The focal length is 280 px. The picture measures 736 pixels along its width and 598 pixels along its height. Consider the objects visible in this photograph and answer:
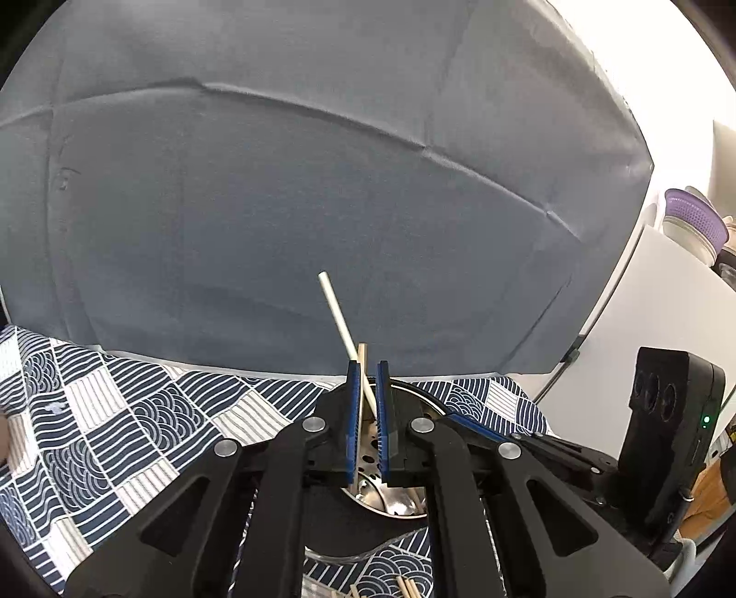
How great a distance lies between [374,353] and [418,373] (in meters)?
0.10

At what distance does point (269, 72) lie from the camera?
164 mm

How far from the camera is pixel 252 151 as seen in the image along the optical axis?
0.20 meters

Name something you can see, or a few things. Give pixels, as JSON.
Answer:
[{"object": "steel holder", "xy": [391, 498]}, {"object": "chopstick", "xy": [338, 318]}]

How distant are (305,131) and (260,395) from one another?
0.976 ft

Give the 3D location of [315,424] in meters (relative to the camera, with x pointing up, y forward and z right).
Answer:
(-0.035, 0.072, -0.014)

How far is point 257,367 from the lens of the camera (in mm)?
340

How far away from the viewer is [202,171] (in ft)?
0.64

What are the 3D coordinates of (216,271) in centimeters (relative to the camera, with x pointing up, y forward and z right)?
(2.8, 25.1, -14.8)

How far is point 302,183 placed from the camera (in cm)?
22.9

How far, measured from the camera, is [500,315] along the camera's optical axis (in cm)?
41.3

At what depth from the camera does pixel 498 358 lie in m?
0.49

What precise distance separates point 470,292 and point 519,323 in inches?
6.22

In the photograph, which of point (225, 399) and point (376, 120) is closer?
point (376, 120)

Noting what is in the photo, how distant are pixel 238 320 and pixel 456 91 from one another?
0.33 metres

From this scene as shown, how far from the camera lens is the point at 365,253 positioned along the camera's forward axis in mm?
287

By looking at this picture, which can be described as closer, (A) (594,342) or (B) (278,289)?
(B) (278,289)

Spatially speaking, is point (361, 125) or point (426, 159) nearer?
point (361, 125)
